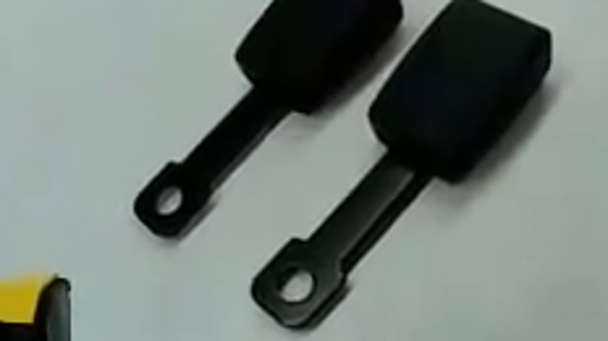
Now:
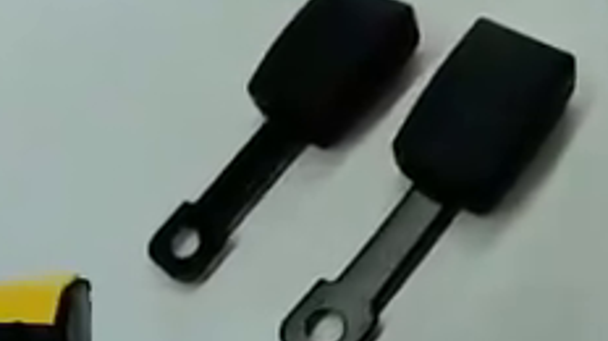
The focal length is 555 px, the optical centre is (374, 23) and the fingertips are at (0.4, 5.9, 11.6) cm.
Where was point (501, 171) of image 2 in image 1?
[475, 142]
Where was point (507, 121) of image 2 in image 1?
[481, 94]
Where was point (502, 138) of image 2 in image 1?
[477, 109]
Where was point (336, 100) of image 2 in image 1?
[320, 70]
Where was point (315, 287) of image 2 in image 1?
[288, 245]
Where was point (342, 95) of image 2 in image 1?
[325, 65]
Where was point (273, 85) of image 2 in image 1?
[260, 54]
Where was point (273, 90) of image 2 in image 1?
[260, 59]
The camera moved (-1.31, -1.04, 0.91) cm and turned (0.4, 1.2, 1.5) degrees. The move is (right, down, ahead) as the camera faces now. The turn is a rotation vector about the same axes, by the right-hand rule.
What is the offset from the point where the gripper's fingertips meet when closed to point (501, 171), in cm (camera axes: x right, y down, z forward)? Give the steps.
In image 1: (475, 142)
Lens distortion: too large to triangulate
Estimated depth: about 20.1 cm
Right of the camera: about 4.8 cm
Down from the camera: about 5.6 cm
From the fingertips = (right, down, depth) - fingertips = (4.8, 5.6, 20.1) - (0.4, 5.9, 11.6) = (4.4, -0.3, 8.5) cm
Would the fingertips close on that exact spot? no
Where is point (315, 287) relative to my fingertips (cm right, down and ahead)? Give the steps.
In image 1: (288, 245)
Lens distortion: too large to triangulate
Estimated depth: about 19.4 cm
Right of the camera: about -2.2 cm
Down from the camera: about 10.0 cm
From the fingertips = (right, down, depth) - fingertips = (-2.2, 10.0, 19.4) - (0.4, 5.9, 11.6) = (-2.6, 4.1, 7.8) cm
Would the fingertips close on that exact spot? no
